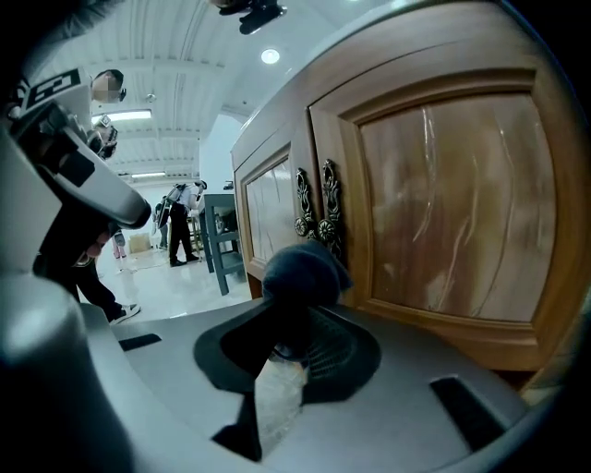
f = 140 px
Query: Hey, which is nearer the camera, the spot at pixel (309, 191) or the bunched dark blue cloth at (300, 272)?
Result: the bunched dark blue cloth at (300, 272)
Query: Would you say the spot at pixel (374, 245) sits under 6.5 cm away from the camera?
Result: no
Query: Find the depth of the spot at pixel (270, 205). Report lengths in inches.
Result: about 10.0 in
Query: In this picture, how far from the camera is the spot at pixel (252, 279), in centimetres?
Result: about 39.7 cm
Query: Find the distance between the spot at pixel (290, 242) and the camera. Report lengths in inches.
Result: about 8.8 in
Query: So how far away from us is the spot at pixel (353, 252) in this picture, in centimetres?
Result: about 13.9 cm
